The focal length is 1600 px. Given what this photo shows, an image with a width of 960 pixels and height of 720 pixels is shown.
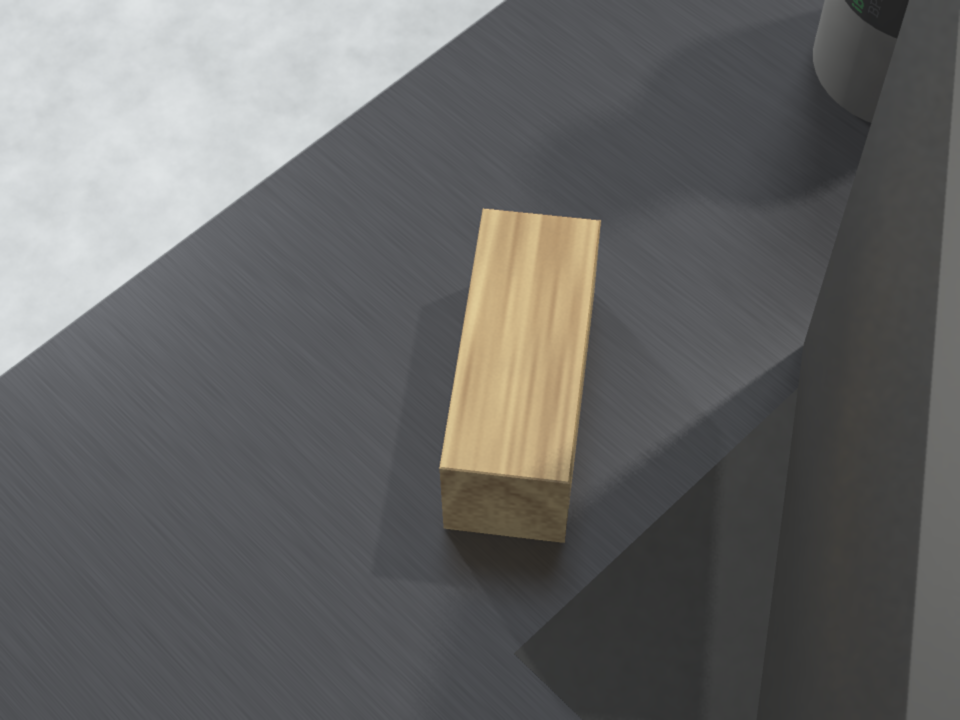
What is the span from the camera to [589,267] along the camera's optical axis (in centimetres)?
45.0

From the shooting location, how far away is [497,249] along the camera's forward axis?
454mm

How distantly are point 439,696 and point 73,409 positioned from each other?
14.0 centimetres

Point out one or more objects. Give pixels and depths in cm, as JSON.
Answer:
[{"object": "block", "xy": [520, 376], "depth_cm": 43.2}]

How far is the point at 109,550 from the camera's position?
0.447 meters

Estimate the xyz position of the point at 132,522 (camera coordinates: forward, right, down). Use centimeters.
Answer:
(45.1, -9.8, 4.6)

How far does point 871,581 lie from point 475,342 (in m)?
0.192

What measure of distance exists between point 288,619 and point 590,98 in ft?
0.668

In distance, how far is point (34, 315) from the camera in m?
1.248

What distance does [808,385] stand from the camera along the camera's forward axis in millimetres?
438

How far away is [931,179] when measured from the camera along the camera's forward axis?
273 mm

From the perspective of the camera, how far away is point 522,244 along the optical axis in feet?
1.491

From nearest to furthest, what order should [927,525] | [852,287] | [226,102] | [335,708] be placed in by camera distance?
[927,525] < [852,287] < [335,708] < [226,102]

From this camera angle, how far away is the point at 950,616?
0.712 feet

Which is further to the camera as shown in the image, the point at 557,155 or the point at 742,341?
the point at 557,155

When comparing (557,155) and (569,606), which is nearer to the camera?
(569,606)

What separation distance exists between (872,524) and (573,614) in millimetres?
174

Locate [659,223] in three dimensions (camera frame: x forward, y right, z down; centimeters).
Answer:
(50.3, 5.6, -4.3)
